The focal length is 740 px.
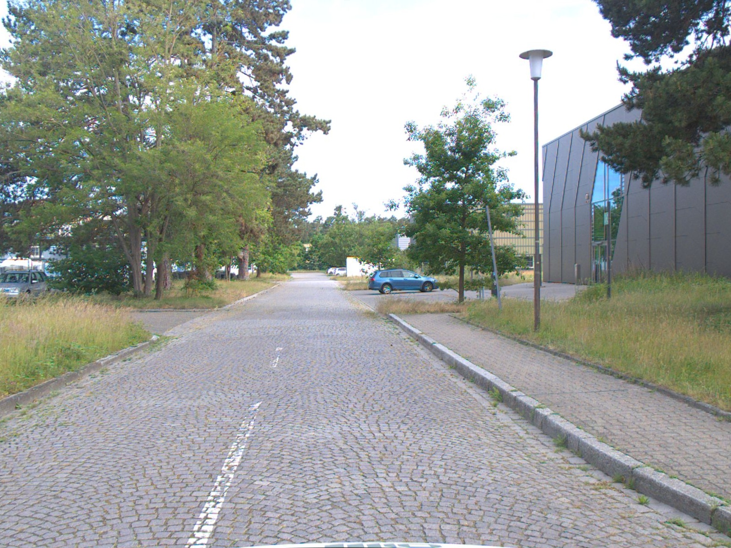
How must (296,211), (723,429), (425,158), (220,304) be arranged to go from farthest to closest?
1. (296,211)
2. (220,304)
3. (425,158)
4. (723,429)

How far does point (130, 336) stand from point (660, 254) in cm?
2964

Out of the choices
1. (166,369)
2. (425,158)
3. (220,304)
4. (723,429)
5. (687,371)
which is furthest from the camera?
(220,304)

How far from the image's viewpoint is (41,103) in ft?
84.9

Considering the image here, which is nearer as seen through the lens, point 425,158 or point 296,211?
point 425,158

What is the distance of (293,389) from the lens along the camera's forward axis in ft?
30.2

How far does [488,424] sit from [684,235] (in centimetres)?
3093

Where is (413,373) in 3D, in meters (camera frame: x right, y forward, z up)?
(0.73, 11.33, -1.46)

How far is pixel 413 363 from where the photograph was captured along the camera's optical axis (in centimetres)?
1268

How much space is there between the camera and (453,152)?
25.6m

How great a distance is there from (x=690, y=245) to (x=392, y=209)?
16.4 metres

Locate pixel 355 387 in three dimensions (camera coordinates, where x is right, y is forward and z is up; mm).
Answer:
(-135, 9620, -1415)

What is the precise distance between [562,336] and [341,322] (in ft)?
28.7

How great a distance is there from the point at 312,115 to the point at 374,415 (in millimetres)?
35122

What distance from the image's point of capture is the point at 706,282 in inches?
1122

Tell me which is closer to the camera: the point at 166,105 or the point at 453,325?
the point at 453,325

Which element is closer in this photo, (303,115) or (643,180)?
(643,180)

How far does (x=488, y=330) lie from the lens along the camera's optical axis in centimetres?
1713

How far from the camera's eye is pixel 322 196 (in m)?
70.5

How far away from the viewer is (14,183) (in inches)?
1427

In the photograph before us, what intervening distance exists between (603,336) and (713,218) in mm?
23016

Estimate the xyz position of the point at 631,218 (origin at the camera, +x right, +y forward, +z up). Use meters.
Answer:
(14.55, 40.76, 2.90)

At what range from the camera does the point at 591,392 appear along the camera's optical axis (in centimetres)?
867
